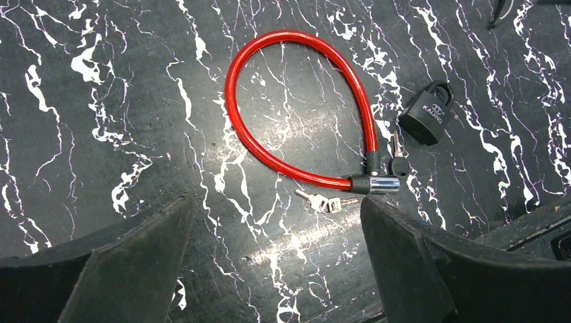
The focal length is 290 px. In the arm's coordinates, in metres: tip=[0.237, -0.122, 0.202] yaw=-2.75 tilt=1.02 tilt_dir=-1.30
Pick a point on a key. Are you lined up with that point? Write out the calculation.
Key: pixel (399, 169)
Where the gripper would land if it went straight down: (244, 201)
Error right in the picture ≈ 0.195 m
Error up in the picture ≈ 0.040 m
Picture right, in the arm's axes = (cos(yaw), sin(yaw)) = (cos(-2.75), sin(-2.75)) = (-0.924, -0.382)
Picture up, in the arm's axes = (-sin(yaw), cos(yaw)) = (0.382, -0.924)
Move = error right · picture right + error up · picture up = 0.195 · (-0.924, -0.382) + 0.040 · (0.382, -0.924) = (-0.165, -0.111) m
Target = tip + move = (0.237, -0.122) + (-0.165, -0.111) = (0.072, -0.233) m
Distance to move = √((-0.165)² + (-0.111)²) = 0.199 m
Lined up (within 0.02 m)? 0.199 ≥ 0.02, so no
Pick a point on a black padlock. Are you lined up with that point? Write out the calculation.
Black padlock: pixel (425, 118)
Where the gripper would land if it went straight down: (244, 201)
Error right in the picture ≈ 0.217 m
Error up in the picture ≈ 0.102 m
Picture right, in the arm's axes = (cos(yaw), sin(yaw)) = (cos(-2.75), sin(-2.75)) = (-0.924, -0.382)
Picture up, in the arm's axes = (-sin(yaw), cos(yaw)) = (0.382, -0.924)
Move = error right · picture right + error up · picture up = 0.217 · (-0.924, -0.382) + 0.102 · (0.382, -0.924) = (-0.162, -0.177) m
Target = tip + move = (0.237, -0.122) + (-0.162, -0.177) = (0.075, -0.299) m
Distance to move = √((-0.162)² + (-0.177)²) = 0.240 m
Lined up (within 0.02 m)? 0.240 ≥ 0.02, so no
